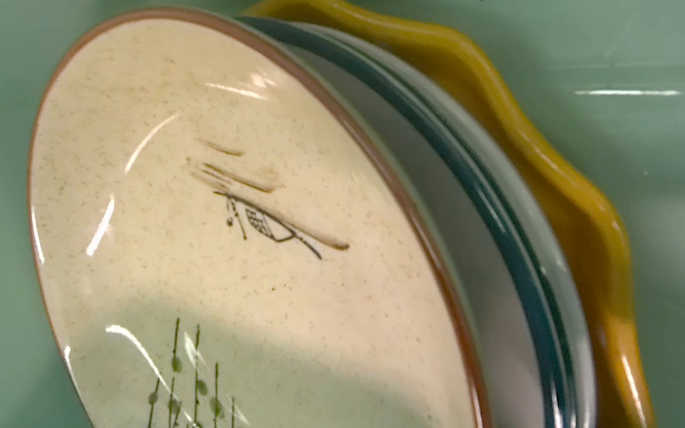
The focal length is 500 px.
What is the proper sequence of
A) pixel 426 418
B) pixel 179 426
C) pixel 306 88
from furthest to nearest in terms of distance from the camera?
pixel 179 426 > pixel 426 418 > pixel 306 88

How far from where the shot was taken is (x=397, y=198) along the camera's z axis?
0.099m

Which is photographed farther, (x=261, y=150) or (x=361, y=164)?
(x=261, y=150)

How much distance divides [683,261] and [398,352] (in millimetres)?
74

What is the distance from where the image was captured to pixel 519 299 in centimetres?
10.4

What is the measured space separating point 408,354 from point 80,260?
0.411ft

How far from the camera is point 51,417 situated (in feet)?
0.666

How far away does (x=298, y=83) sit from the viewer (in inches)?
4.15

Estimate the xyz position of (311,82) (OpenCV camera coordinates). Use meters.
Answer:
(-0.006, -0.026, 0.105)

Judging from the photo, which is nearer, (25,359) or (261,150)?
(261,150)

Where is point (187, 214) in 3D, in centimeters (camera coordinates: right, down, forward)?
(-4.9, 0.0, 15.9)

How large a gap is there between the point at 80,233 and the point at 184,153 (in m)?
0.058

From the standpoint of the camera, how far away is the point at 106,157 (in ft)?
0.521

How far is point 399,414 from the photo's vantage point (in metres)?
0.133

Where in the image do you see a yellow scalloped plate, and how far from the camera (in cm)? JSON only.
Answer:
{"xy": [583, 190], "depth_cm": 11.0}

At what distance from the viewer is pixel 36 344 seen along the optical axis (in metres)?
0.197

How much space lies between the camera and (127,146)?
15.4cm

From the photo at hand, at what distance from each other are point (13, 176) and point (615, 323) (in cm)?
19.9
